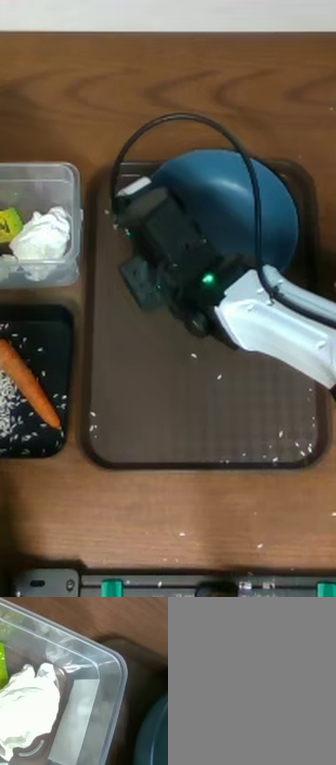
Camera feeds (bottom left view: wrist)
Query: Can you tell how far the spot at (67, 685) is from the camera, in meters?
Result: 0.400
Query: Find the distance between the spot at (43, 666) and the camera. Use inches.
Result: 15.1
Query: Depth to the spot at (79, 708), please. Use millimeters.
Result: 369
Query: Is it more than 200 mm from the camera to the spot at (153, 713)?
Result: yes
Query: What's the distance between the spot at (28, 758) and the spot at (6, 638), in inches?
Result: 5.1
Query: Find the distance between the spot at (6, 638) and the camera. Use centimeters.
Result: 36.0
